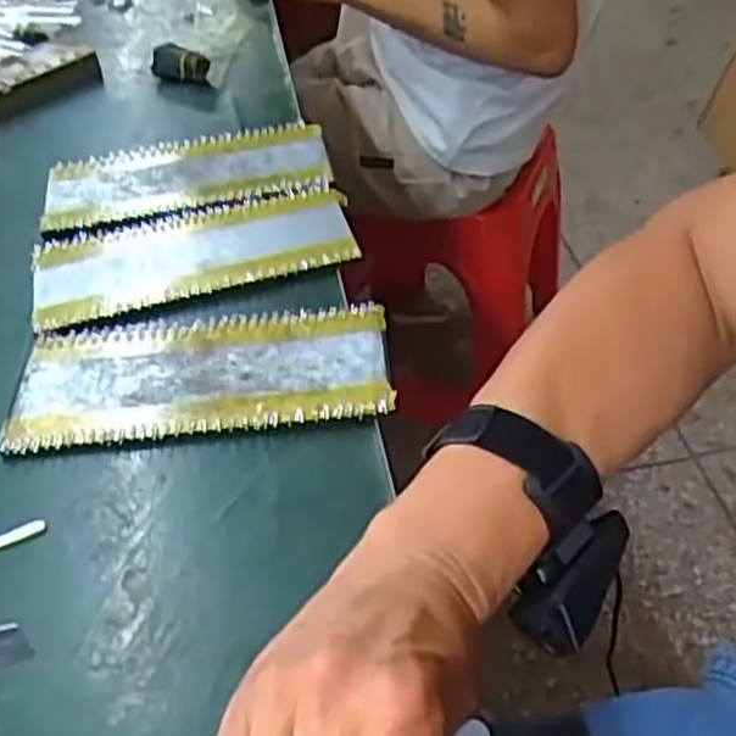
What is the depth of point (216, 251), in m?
0.52
